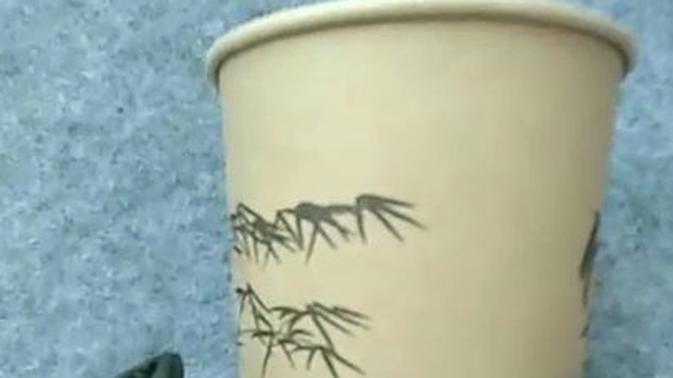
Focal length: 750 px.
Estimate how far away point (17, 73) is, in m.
0.179
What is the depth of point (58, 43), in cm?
18.0
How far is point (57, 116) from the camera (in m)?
0.177
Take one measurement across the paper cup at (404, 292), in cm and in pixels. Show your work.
Physical span ≈ 5.5 cm
Opposite edges: (233, 267), (585, 320)
Span in the image = √((585 - 233)² + (320 - 267)²) = 356 px
